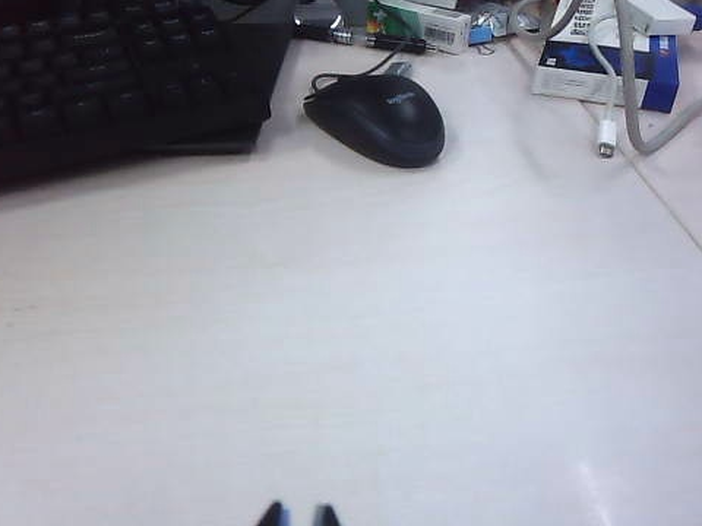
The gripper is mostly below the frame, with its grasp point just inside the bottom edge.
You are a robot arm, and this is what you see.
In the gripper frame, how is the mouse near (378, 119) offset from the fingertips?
0.5 inches to the right / 1.9 inches down / 12.9 inches forward
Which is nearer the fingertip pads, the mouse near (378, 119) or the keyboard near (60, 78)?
the mouse
